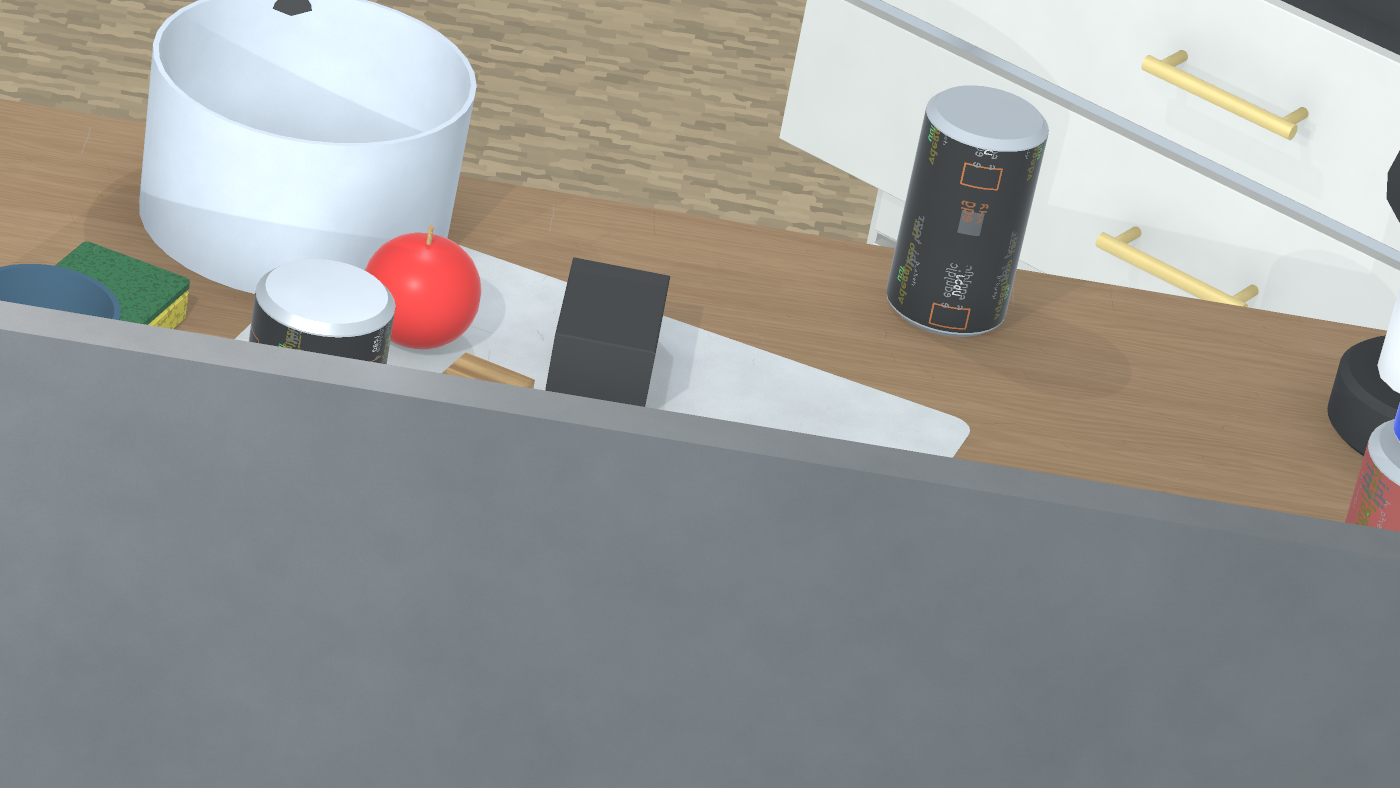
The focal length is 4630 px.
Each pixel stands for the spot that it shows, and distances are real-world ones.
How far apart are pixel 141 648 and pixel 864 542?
0.935ft

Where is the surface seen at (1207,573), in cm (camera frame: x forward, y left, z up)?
(175.9, -19.3, -6.8)

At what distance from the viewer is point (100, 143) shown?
2509mm

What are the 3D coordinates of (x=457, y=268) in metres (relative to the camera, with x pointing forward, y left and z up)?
(2.357, 0.123, 0.064)

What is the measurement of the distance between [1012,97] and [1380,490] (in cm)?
44.6

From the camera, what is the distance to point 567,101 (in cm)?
412.7

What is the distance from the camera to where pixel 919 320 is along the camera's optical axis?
2481 millimetres

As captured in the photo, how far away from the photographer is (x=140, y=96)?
4004 millimetres

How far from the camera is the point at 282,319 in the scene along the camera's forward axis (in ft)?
7.074

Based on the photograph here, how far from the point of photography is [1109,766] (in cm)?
180.7

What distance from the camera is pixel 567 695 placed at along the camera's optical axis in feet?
5.906

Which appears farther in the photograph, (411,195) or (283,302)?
(411,195)

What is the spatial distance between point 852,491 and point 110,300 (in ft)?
1.775

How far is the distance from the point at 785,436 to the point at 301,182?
666 millimetres

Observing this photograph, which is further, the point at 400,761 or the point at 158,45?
the point at 158,45

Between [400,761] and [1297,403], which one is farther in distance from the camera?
[1297,403]

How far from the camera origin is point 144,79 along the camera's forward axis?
403.1 cm
